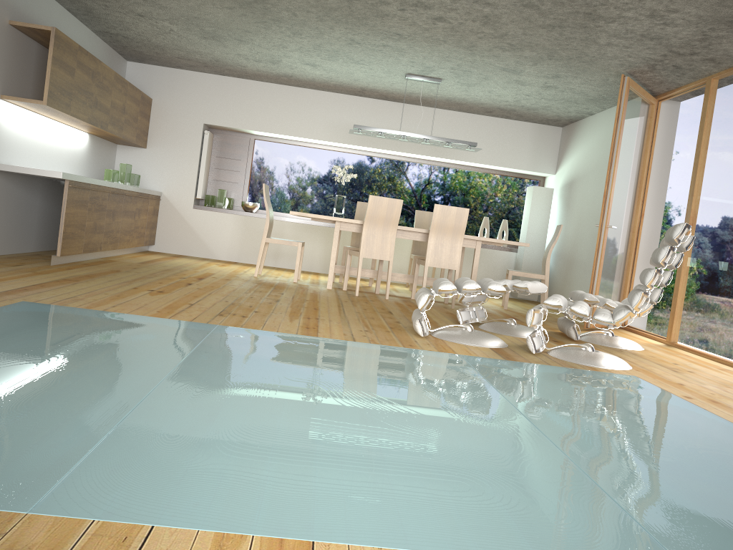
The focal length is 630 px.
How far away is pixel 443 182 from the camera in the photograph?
9185 millimetres

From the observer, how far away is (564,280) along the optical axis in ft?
26.4

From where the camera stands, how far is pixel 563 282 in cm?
806

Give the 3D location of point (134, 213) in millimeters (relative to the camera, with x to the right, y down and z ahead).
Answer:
(-2711, -492, 7406)

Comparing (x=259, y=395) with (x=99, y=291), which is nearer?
(x=259, y=395)

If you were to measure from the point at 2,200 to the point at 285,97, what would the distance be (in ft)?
13.1

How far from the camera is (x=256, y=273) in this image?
6917 millimetres

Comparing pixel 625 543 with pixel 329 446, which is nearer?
pixel 625 543

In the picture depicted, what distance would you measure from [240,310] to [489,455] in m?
2.67

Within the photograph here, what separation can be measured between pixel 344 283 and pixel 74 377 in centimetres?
455

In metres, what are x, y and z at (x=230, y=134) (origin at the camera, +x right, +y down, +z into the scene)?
(-1.90, -1.70, 8.91)

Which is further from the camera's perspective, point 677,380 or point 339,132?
point 339,132

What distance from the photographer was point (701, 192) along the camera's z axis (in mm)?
5614

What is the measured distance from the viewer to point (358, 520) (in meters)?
1.45

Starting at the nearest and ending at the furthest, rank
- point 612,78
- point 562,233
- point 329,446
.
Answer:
point 329,446, point 612,78, point 562,233

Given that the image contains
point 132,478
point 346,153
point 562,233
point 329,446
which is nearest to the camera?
point 132,478

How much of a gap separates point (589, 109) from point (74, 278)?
5911mm

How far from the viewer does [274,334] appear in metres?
3.65

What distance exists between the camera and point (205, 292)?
505 centimetres

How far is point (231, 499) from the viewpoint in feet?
4.84

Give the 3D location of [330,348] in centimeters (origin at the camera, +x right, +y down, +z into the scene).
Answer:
(-20, 50, 345)

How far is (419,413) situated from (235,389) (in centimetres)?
71

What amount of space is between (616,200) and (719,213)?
991 millimetres
